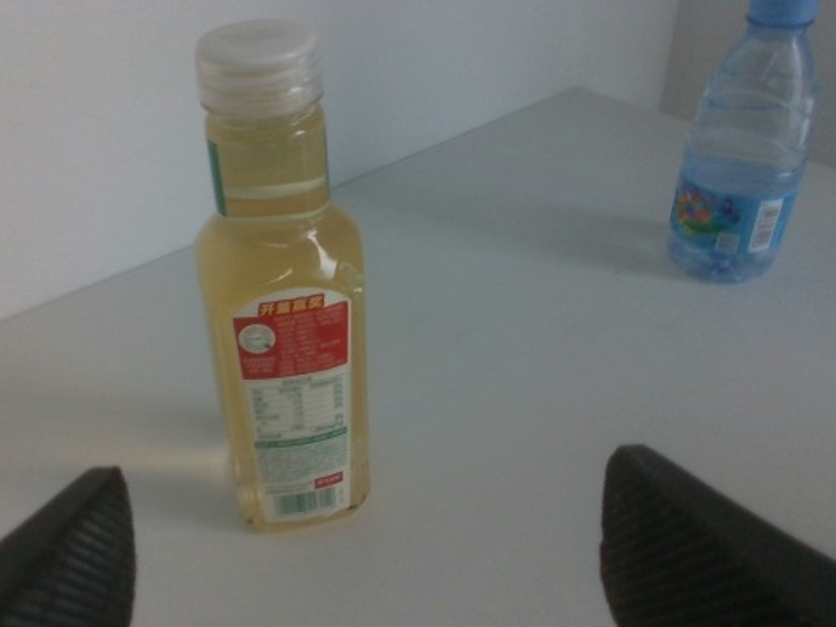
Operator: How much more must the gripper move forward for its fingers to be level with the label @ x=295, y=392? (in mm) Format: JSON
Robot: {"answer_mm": 173}
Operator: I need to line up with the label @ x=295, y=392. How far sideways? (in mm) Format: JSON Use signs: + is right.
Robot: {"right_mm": -23}
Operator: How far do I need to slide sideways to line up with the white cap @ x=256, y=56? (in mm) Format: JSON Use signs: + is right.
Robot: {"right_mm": -30}
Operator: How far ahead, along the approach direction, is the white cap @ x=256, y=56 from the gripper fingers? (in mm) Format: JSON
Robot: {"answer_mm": 151}
